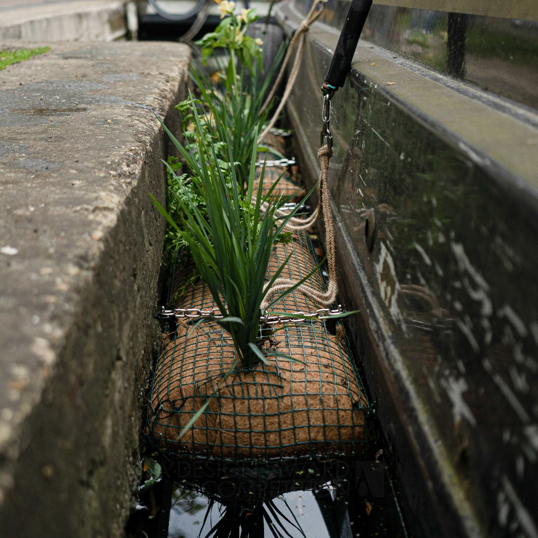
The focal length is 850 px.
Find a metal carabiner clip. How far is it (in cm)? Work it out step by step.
Location: (326, 123)
Edges: (326, 93), (328, 148)
Apparent span = sqrt((328 - 326)^2 + (148 - 93)^2) = 55 px
Real span: about 9.3 cm
Distance = focal length * real span / apparent span = 850 * 9.3 / 55 = 143.7 cm
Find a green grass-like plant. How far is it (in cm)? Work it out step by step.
Location: (231, 239)
Edges: (209, 101), (254, 364)
Apparent span = sqrt((254 - 209)^2 + (364 - 101)^2) = 267 px
Real span: about 38.2 cm
Distance = focal length * real span / apparent span = 850 * 38.2 / 267 = 121.6 cm
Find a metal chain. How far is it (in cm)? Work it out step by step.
Location: (263, 319)
Edges: (155, 314), (344, 312)
Apparent span = sqrt((344 - 155)^2 + (314 - 312)^2) = 189 px
Real span: about 30.0 cm
Distance = focal length * real span / apparent span = 850 * 30.0 / 189 = 134.9 cm
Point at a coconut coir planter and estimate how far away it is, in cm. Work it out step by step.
Location: (261, 390)
Edges: (154, 377), (362, 388)
Apparent span = sqrt((362 - 154)^2 + (388 - 377)^2) = 208 px
Real span: about 30.1 cm
Distance = focal length * real span / apparent span = 850 * 30.1 / 208 = 123.0 cm
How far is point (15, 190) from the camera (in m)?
1.10
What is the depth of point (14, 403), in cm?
81.8
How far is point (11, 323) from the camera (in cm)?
88.1
